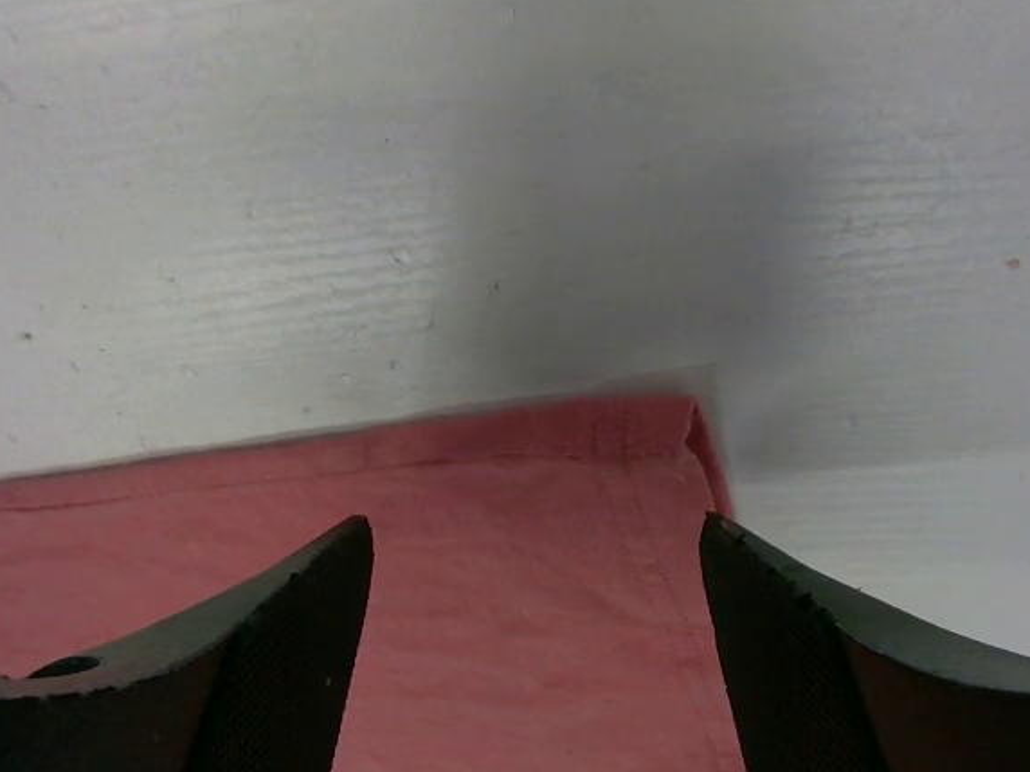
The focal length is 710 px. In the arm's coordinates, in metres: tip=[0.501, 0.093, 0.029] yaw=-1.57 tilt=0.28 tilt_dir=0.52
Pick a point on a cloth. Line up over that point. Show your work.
Cloth: pixel (539, 695)
Where the gripper would land: (546, 467)
Gap right in the image ≈ -0.002 m
Gap up in the image ≈ -0.093 m
Image right, in the arm's axes = (cos(yaw), sin(yaw)) = (cos(-1.57), sin(-1.57)) = (0.001, -1.000)
Image up, in the arm's axes = (-sin(yaw), cos(yaw)) = (1.000, 0.001)
Move = gap right × image right + gap up × image up = -0.002 × (0.001, -1.000) + (-0.093) × (1.000, 0.001) = (-0.093, 0.002) m
Goal = tip + move = (0.501, 0.093) + (-0.093, 0.002) = (0.408, 0.095) m
Distance to move = √((-0.093)² + 0.002²) = 0.093 m
Lined up before moving (within 0.02 m)? 0.093 ≥ 0.02, so no
